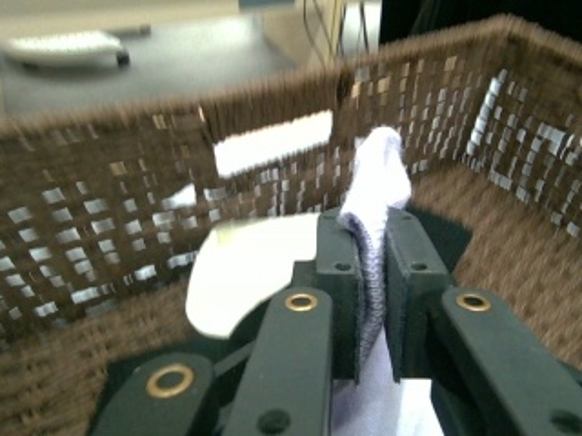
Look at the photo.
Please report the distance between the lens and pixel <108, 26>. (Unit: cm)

Roughly 118.5 cm

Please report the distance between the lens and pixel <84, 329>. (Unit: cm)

Roughly 21.7 cm

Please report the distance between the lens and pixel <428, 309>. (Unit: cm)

Roughly 7.7 cm

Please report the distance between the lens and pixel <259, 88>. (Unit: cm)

Roughly 20.0 cm

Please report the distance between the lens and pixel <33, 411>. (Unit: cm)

Roughly 18.9 cm

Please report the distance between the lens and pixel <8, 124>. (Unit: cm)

Roughly 15.6 cm

